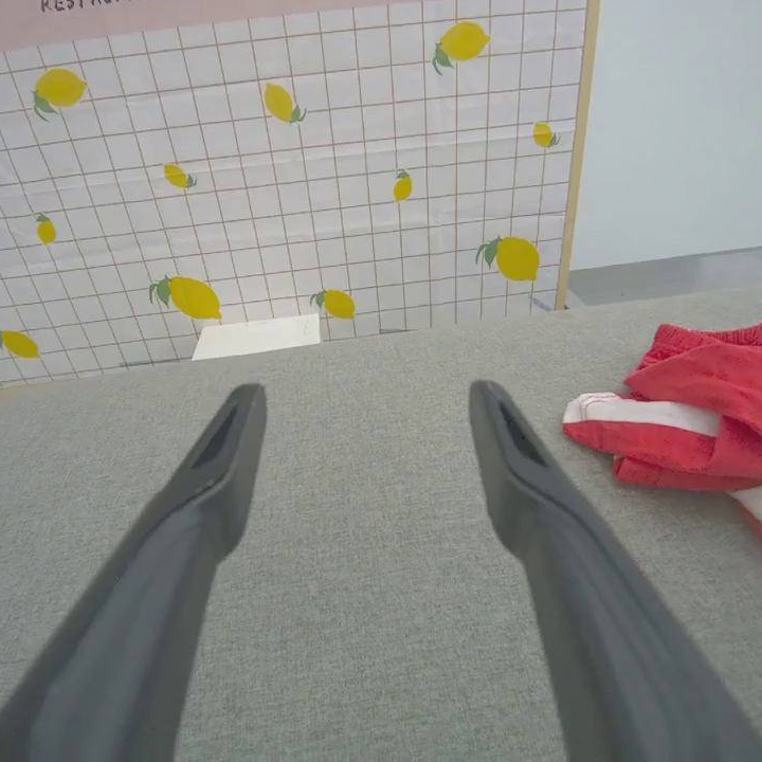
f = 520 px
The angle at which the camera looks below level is 35°.
